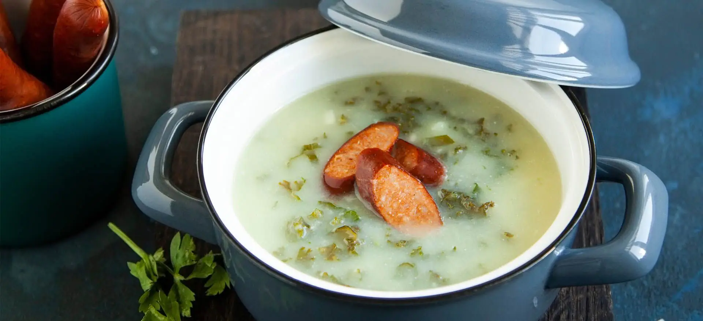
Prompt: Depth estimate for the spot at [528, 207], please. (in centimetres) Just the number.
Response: 50.5

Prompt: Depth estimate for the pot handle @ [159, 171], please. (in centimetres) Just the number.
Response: 50.1

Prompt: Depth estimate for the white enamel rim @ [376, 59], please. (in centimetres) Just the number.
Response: 58.1

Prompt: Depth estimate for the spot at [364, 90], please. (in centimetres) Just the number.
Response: 58.1

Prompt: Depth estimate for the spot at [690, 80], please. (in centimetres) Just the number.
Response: 67.8

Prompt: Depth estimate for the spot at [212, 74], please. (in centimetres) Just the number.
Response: 64.4

